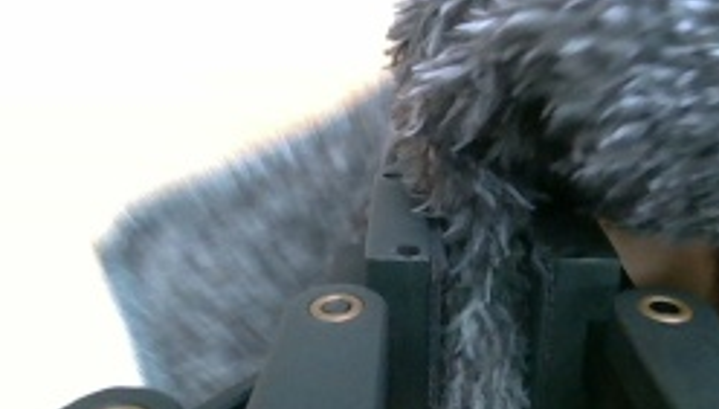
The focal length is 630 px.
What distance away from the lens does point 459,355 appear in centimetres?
8.6

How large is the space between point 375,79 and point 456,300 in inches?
4.25

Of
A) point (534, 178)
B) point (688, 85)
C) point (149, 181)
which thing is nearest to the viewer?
point (688, 85)

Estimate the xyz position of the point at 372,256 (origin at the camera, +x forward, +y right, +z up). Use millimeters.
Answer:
(84, 2, -7)

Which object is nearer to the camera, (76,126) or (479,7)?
(479,7)

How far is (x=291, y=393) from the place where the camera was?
6.3 centimetres

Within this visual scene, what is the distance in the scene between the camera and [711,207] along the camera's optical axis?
77mm

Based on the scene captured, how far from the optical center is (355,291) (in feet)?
0.265

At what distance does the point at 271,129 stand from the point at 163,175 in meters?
0.030

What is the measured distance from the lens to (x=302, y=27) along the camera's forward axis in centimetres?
19.2

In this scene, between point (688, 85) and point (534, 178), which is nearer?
point (688, 85)

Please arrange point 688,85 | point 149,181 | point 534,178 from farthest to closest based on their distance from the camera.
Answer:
point 149,181
point 534,178
point 688,85

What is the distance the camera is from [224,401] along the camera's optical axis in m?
0.076

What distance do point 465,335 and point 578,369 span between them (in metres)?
0.016

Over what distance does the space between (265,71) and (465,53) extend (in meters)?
0.108

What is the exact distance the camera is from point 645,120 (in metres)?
0.074

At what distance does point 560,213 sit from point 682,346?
29mm

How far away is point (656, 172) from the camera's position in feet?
0.253

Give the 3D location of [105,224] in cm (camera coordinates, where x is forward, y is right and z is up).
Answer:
(14.9, -5.7, -0.5)

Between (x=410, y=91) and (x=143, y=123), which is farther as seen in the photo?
(x=143, y=123)

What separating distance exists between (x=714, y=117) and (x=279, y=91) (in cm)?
12.8

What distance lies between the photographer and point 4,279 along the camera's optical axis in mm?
147

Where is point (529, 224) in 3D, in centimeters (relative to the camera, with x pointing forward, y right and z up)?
(8.9, 2.5, -0.3)
